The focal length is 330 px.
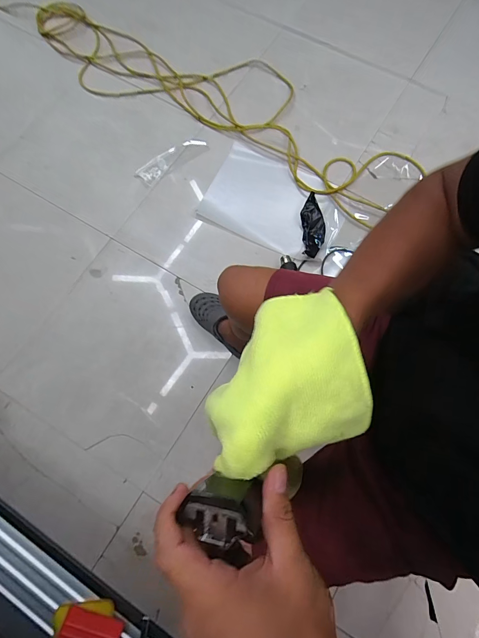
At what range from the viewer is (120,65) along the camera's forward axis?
4.827 ft

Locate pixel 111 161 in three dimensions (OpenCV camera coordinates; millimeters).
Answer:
(-458, -584, 1324)

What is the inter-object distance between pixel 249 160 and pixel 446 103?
788 millimetres

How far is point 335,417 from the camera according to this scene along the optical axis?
0.754 ft

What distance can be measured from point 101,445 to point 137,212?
2.543 ft

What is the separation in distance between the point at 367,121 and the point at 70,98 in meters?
1.282

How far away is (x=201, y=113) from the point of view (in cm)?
133.9

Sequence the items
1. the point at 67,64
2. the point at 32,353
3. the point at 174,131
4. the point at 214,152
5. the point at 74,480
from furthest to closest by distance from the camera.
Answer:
the point at 67,64 → the point at 174,131 → the point at 214,152 → the point at 32,353 → the point at 74,480

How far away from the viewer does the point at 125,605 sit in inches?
23.83

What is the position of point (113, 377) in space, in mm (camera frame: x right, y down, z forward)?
(-372, 182, 1069)

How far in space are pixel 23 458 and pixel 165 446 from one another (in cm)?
40.4

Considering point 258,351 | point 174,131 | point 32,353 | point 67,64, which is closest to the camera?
point 258,351

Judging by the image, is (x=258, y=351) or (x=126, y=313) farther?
(x=126, y=313)

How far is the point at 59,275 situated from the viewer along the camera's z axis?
1221 mm

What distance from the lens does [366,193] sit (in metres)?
1.116

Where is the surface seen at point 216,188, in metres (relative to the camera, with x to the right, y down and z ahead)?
(-0.068, -0.460, 1.195)

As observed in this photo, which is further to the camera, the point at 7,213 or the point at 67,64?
the point at 67,64

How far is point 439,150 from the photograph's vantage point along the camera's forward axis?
1.069 metres

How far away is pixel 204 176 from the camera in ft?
4.090

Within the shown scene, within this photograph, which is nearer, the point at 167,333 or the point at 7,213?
the point at 167,333

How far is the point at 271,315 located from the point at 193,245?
0.921 m

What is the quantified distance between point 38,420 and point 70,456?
0.149m

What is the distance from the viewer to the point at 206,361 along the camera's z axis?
1035 mm
